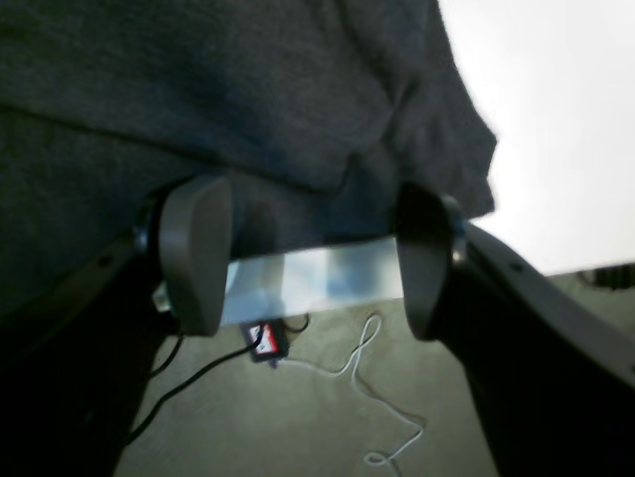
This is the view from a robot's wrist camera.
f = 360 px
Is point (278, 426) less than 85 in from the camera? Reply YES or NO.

YES.

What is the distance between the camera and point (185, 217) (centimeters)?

8.4

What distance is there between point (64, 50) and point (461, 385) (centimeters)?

108.0

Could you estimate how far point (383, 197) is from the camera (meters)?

0.140

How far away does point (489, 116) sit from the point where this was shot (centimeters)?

15.6

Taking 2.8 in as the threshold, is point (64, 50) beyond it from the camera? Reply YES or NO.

YES.

